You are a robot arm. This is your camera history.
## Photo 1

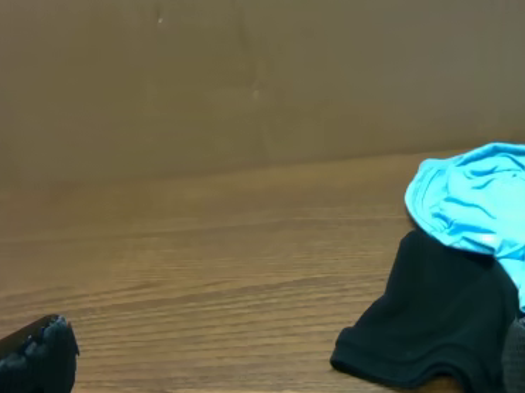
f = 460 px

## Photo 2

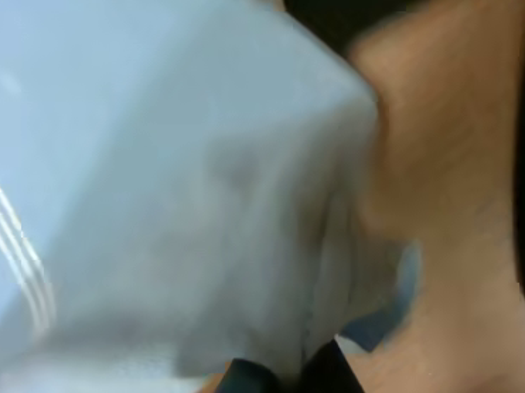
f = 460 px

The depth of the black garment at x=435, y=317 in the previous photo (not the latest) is 34 cm.
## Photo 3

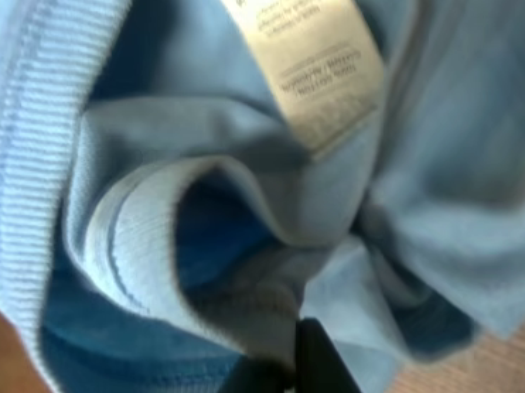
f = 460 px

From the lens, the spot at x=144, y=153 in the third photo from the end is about 68 cm away.
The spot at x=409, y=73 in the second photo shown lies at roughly 20 cm from the camera.
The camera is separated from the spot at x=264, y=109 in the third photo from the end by 61 cm.
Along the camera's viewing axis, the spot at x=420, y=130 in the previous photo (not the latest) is 21 cm out.
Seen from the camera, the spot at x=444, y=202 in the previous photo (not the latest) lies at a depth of 22 cm.
